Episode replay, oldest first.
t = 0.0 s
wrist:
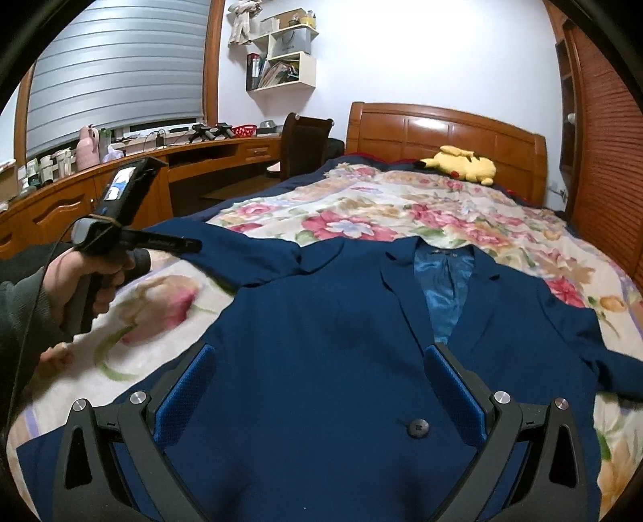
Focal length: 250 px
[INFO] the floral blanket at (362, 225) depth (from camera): 57.1 cm.
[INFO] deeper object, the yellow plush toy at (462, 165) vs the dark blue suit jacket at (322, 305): The yellow plush toy.
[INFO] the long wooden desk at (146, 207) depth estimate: 90.7 cm.
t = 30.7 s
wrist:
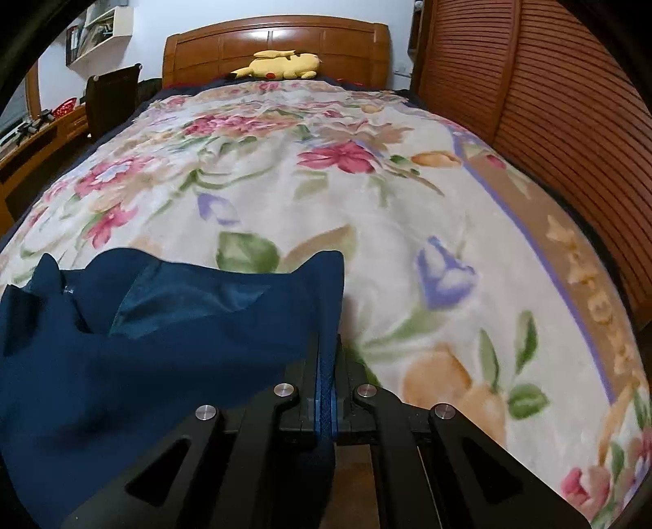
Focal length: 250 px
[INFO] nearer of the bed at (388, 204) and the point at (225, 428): The point at (225, 428).
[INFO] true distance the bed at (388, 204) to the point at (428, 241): 6.0 cm.
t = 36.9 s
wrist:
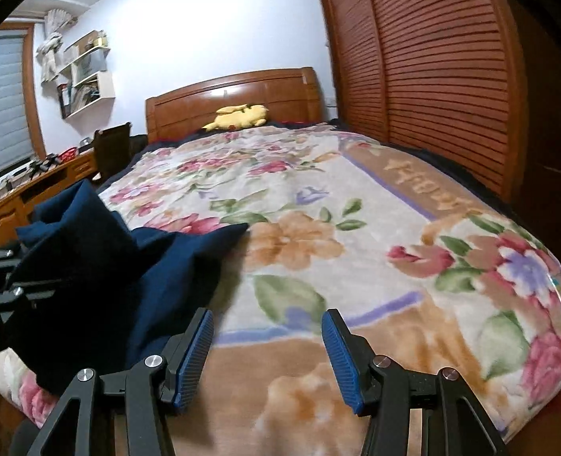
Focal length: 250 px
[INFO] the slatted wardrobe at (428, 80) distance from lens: 57.4 cm.
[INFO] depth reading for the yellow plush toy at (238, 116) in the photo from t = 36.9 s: 164.8 cm.
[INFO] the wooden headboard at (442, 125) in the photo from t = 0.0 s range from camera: 125.9 cm.
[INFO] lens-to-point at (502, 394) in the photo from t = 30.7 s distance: 12.2 cm.
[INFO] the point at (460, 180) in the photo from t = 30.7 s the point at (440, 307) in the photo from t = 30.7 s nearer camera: The point at (440, 307) in the photo from t = 30.7 s.
